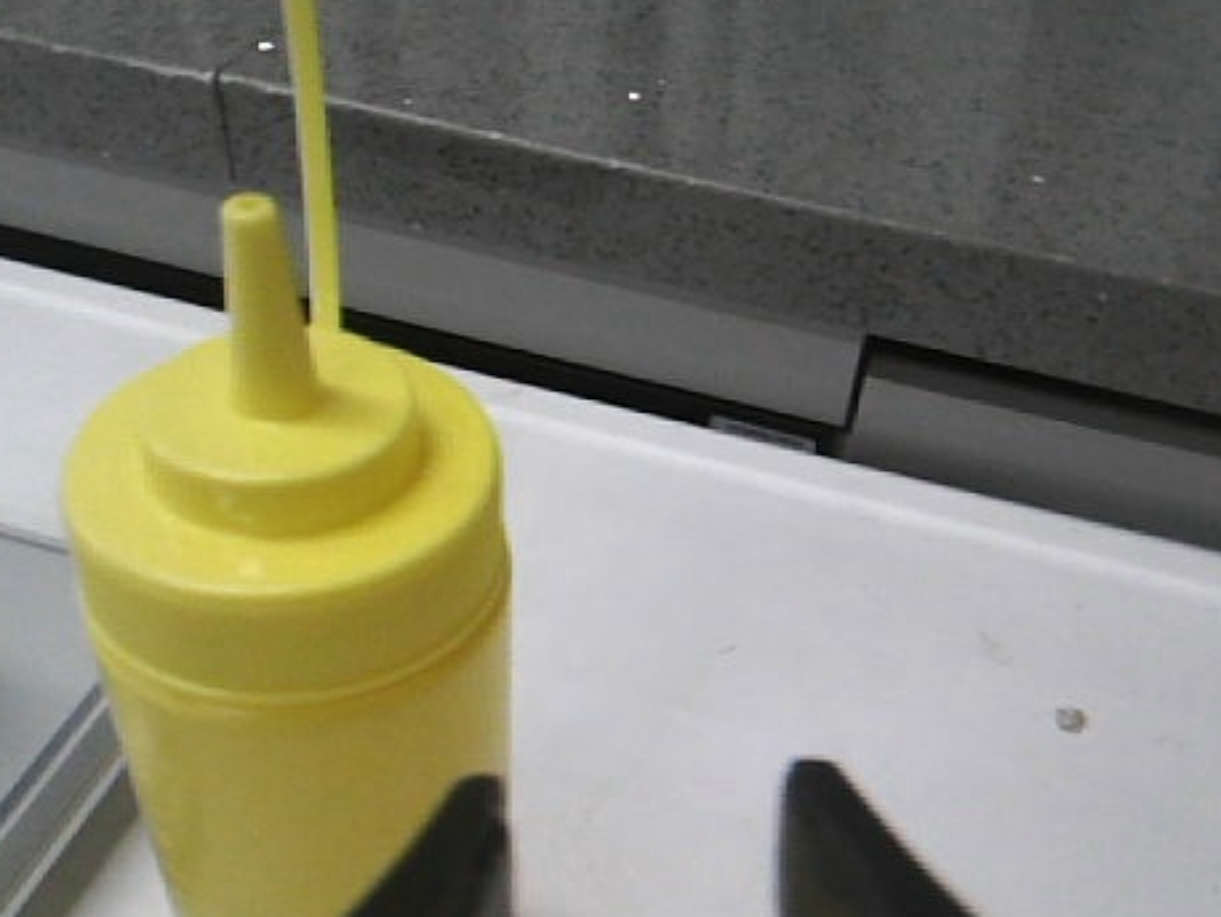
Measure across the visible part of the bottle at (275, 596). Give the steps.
True span ≈ 5.6 cm
Opposite edges: (96, 647), (502, 532)
Apparent span = √((502 - 96)² + (647 - 532)²) = 422 px
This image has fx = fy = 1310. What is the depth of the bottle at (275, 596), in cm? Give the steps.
Distance from the camera = focal length × true span / apparent span = 1310 × 5.6 / 422 = 17.4 cm
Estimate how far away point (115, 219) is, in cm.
49.9
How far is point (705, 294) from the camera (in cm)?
42.7
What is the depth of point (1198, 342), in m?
0.39
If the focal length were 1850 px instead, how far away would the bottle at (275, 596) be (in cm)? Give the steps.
Distance from the camera = focal length × true span / apparent span = 1850 × 5.6 / 422 = 24.5 cm
